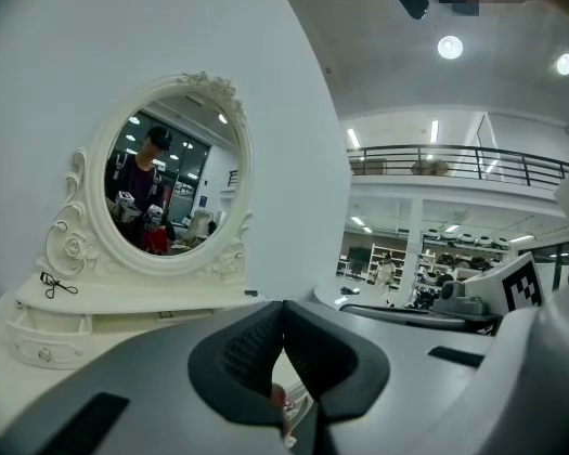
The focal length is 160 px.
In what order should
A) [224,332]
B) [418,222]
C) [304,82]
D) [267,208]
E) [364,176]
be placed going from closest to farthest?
[224,332] < [267,208] < [304,82] < [418,222] < [364,176]

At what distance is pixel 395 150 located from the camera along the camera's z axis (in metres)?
3.401

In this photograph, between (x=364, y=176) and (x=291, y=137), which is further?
(x=364, y=176)

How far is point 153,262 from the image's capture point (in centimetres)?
40.3

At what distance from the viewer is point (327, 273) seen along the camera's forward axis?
161.2cm

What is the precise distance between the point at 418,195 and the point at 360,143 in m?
2.729

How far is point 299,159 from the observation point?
37.27 inches

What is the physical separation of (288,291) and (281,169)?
75.2cm

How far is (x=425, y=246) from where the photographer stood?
275.4cm

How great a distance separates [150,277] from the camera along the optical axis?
1.327ft

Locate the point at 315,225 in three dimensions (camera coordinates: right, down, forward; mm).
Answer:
(238, -12, 1234)

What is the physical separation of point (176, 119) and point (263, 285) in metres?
0.805

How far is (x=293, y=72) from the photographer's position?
2.601ft

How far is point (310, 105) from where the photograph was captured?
99.0 centimetres

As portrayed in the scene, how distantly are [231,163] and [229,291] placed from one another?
519mm

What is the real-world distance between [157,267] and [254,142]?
0.595 metres

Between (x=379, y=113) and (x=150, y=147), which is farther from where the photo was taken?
(x=379, y=113)

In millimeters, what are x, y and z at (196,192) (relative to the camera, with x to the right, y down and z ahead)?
(-315, -126, 540)

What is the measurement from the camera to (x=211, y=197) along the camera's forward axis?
0.588 metres

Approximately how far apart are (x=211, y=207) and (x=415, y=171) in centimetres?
431.5

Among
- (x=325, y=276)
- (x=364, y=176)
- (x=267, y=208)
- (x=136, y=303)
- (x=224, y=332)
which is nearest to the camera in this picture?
(x=224, y=332)

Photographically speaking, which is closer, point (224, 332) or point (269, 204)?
point (224, 332)

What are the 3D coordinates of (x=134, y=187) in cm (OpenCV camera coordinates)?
(-43.7, -11.4, 37.3)
